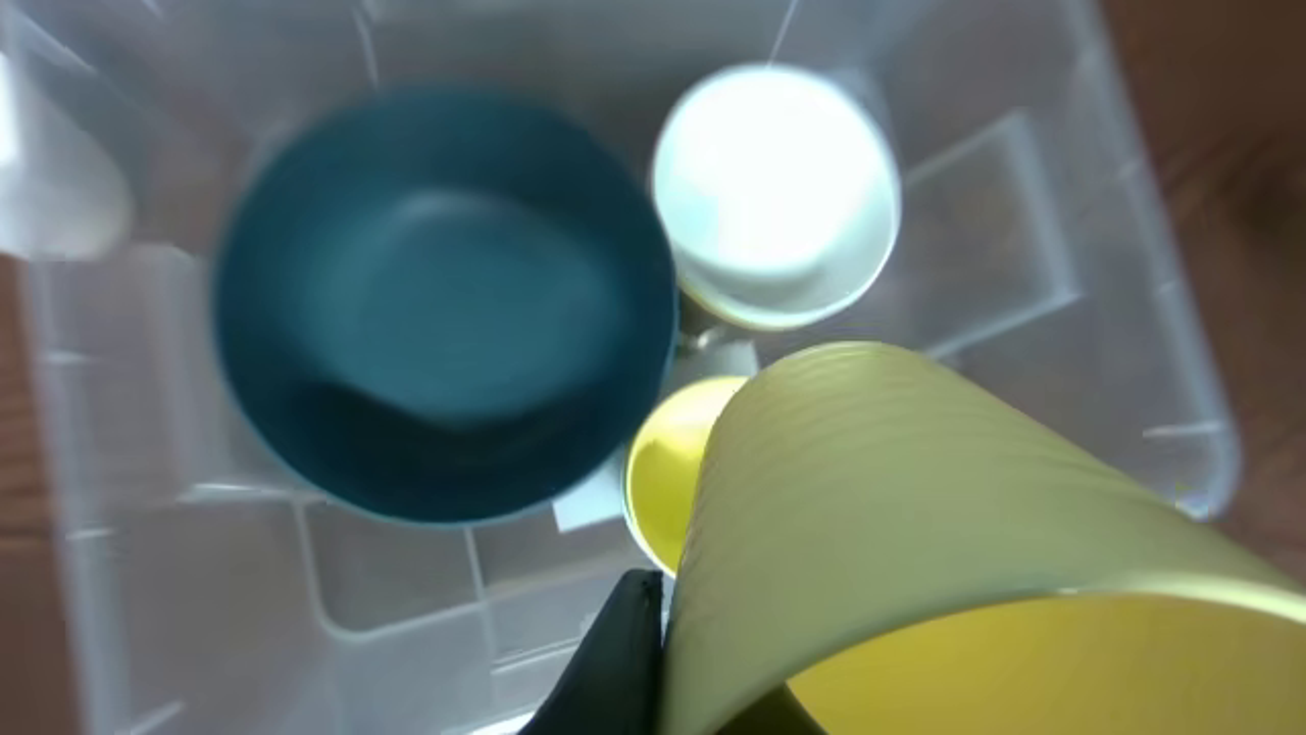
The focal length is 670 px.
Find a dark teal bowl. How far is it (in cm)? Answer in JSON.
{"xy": [445, 284], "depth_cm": 30.3}
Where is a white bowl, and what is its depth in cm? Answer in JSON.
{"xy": [778, 190], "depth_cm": 35.3}
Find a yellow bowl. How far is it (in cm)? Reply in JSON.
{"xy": [664, 462], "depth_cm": 22.8}
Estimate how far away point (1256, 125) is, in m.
0.448
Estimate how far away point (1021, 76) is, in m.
0.297
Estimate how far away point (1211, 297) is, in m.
0.423
